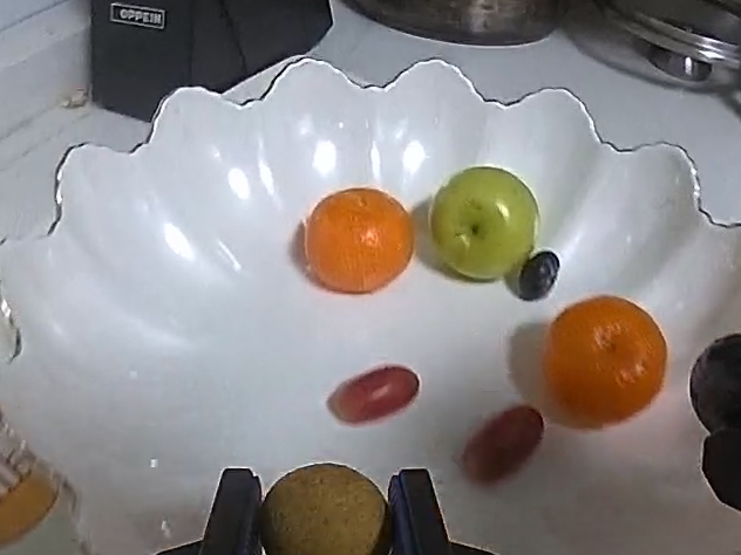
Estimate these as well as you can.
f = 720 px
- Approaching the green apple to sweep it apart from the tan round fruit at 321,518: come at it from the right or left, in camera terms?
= left
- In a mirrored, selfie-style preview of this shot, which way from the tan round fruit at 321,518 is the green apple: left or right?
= left
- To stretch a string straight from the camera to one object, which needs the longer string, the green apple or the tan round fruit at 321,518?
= the green apple
